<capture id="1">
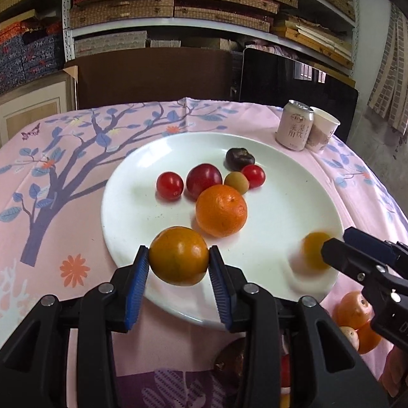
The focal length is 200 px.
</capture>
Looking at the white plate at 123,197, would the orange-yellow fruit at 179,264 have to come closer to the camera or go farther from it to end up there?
farther
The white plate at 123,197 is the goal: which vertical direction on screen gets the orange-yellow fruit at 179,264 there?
up
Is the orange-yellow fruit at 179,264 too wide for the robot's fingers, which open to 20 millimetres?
Yes
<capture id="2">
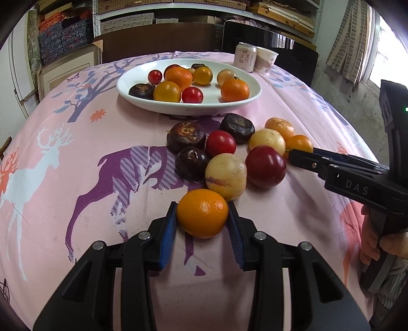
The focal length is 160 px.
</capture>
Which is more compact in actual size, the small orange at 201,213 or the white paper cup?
small orange
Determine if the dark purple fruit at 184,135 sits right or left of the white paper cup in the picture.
left
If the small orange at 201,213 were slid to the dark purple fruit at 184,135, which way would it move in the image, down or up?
up
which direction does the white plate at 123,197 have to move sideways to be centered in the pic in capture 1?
right
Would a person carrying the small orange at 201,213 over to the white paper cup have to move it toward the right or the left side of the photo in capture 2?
right
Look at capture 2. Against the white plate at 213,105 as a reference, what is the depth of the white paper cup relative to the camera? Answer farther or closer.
farther
